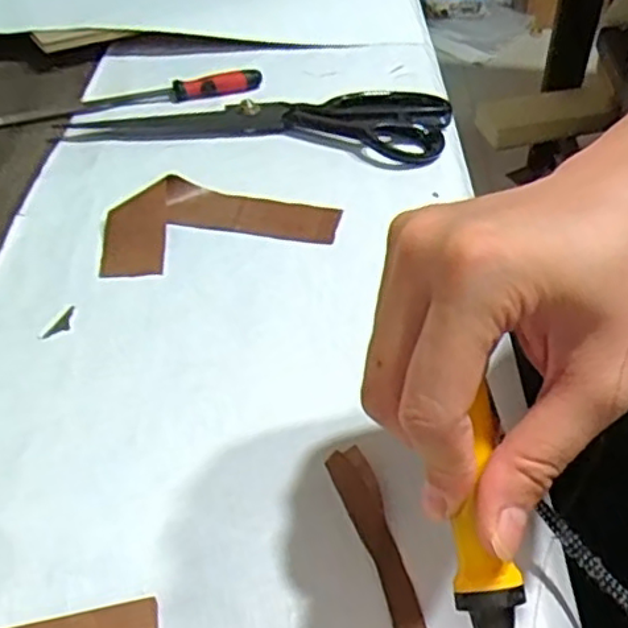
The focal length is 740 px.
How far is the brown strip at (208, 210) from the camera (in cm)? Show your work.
Edges: (100, 254), (341, 210)
Physical size parallel to the image plane ≈ 13.5 cm
Apparent size = √((341 - 100)² + (254 - 210)²) = 245 px
Depth = focal length · physical size / apparent size = 740 · 13.5 / 245 = 40.8 cm
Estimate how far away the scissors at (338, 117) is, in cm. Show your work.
Edges: (63, 127), (447, 127)
Physical size parallel to the image plane ≈ 25.3 cm
Apparent size = 447 - 63 = 384 px
Depth = focal length · physical size / apparent size = 740 · 25.3 / 384 = 48.8 cm
